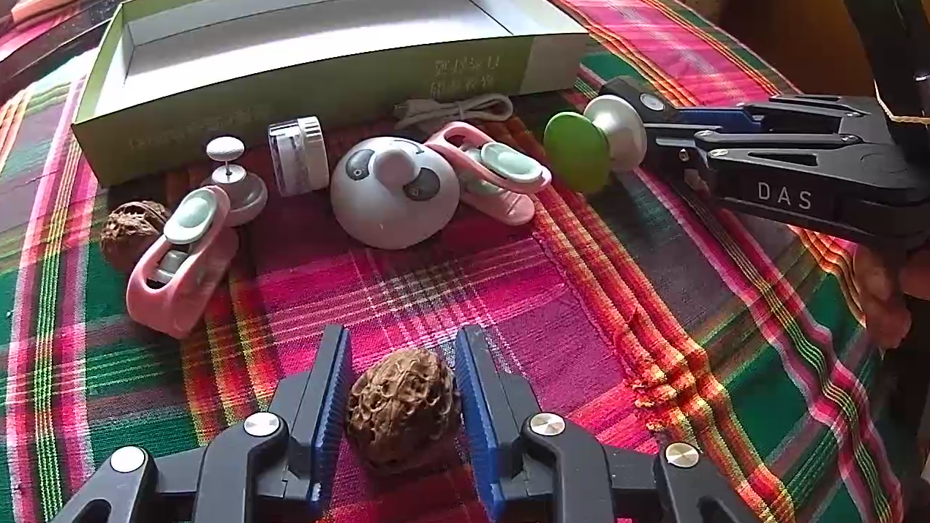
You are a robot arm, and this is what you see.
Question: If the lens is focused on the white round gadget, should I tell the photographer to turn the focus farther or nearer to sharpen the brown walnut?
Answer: nearer

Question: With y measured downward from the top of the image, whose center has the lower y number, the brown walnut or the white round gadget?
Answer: the white round gadget

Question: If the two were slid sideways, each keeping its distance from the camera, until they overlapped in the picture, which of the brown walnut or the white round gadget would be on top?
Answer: the brown walnut

